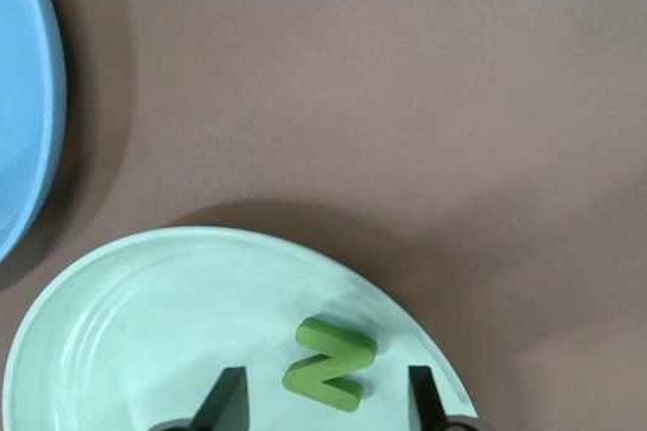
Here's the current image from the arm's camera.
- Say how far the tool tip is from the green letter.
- 2.6 cm
